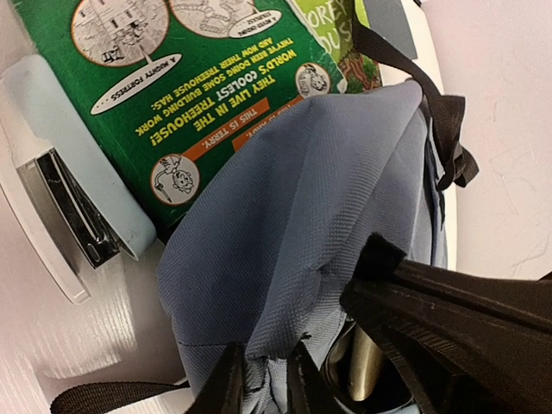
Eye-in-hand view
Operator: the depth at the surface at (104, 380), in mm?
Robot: approximately 121mm
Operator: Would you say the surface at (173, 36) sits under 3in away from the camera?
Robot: no
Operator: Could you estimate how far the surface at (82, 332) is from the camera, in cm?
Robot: approximately 11.7cm
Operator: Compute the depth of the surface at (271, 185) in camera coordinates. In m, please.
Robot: approximately 0.121m
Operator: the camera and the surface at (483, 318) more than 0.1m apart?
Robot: no
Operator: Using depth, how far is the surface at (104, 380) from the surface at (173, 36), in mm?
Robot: approximately 178mm
